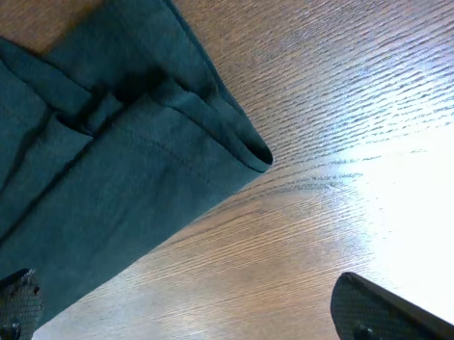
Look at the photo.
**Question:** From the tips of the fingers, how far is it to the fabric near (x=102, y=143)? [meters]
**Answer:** 0.110 m

